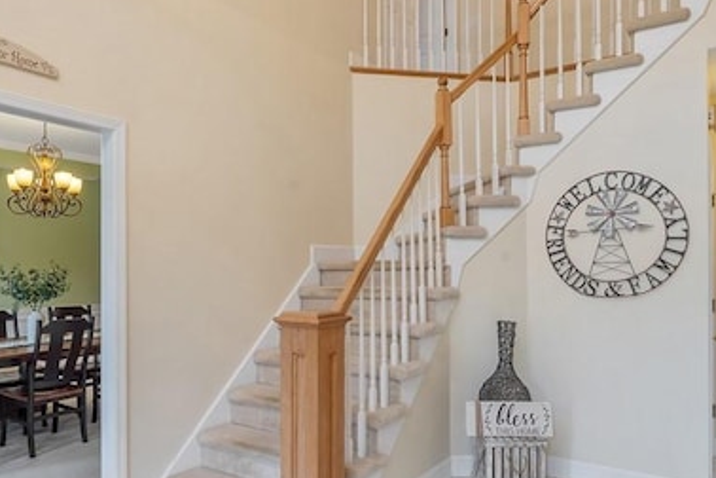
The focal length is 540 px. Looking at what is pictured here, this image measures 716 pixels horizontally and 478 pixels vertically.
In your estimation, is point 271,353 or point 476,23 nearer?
point 271,353

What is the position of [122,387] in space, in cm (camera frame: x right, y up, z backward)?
(-123, -78, -275)

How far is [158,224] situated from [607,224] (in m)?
2.72

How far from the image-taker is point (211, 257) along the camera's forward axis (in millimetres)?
3334

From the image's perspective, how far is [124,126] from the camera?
9.36 ft

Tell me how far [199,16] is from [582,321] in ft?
10.1

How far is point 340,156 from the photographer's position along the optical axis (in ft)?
14.9

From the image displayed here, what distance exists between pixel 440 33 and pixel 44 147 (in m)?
3.66

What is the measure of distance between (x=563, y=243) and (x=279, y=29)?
2.47 metres

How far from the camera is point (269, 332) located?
148 inches

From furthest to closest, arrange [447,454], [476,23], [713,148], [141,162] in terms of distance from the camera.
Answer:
[476,23] → [713,148] → [447,454] → [141,162]

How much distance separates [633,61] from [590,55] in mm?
1774

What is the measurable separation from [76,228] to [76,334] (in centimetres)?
346

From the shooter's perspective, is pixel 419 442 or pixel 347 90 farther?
pixel 347 90

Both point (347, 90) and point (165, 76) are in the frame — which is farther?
point (347, 90)

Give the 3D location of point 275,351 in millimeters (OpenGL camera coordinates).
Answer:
(-563, -772, -3623)

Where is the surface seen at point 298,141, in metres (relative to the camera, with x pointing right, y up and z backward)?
(-0.45, 0.72, -4.08)

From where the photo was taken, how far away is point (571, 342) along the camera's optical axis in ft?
11.7

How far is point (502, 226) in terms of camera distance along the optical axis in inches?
145

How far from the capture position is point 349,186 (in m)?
4.63

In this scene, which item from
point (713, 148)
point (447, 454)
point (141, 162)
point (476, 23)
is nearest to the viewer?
point (141, 162)

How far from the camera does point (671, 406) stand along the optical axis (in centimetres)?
323

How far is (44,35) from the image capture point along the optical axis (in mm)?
2558
